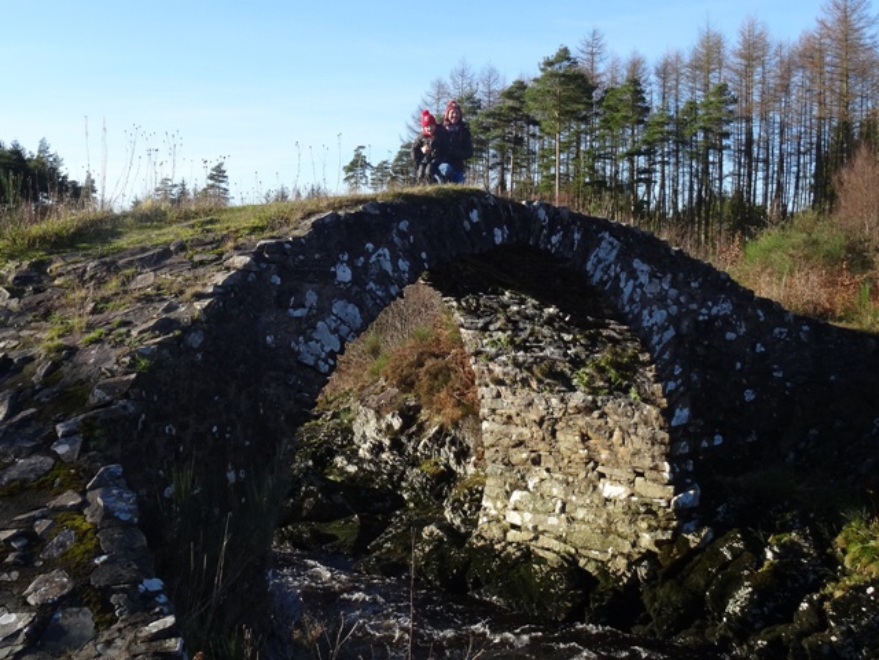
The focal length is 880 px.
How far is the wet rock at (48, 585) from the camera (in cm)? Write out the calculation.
Endpoints: (24, 598), (71, 579)
Physical size: about 18.7 cm
Apparent size = sqrt((71 - 24)^2 + (598 - 579)^2) = 51 px
Distance = focal length * physical size / apparent size = 880 * 18.7 / 51 = 322.7 cm
